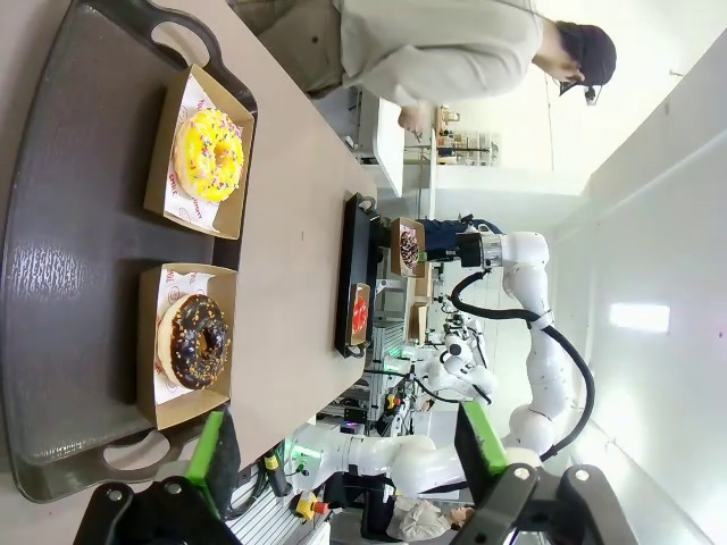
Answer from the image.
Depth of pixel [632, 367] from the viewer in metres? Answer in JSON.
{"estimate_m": 2.81}

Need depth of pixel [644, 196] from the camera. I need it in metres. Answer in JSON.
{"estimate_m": 2.80}

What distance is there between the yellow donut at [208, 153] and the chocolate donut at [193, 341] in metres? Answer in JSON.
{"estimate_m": 0.18}

